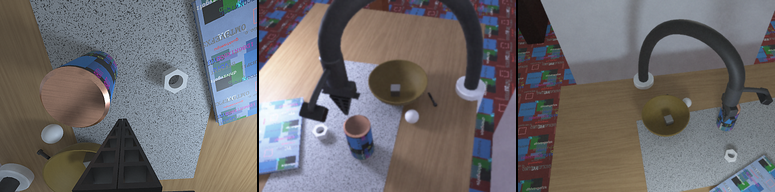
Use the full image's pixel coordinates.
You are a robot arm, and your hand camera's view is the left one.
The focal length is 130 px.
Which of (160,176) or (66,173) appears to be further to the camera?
(160,176)

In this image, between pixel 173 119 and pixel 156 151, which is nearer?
pixel 173 119

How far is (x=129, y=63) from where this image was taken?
224 mm

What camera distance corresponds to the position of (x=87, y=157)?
298 millimetres

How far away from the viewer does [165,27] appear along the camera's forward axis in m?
0.200

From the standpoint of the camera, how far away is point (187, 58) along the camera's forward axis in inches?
8.70

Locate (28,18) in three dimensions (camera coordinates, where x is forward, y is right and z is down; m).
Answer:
(0.194, -0.152, -0.119)

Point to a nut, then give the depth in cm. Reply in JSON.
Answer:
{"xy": [178, 84], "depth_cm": 23.1}

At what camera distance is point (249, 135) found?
30.4cm

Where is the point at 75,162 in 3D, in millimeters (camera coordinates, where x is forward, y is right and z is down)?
(328, -135, 172)

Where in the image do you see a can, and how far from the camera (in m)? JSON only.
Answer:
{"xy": [80, 90], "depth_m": 0.113}

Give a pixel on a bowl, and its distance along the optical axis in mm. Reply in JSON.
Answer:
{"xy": [67, 166], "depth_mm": 319}

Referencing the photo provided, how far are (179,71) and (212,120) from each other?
0.513ft

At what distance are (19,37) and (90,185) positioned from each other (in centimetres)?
24.9

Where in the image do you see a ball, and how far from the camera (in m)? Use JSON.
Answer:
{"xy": [52, 133], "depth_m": 0.251}

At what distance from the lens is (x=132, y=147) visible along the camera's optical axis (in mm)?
104

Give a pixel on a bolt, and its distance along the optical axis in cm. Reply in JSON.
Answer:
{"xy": [43, 154], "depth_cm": 31.2}

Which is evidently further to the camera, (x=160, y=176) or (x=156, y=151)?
(x=160, y=176)

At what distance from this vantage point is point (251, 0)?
176mm

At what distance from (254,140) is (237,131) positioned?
0.188 ft

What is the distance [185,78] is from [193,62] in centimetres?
3.6

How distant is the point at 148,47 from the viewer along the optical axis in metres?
0.213
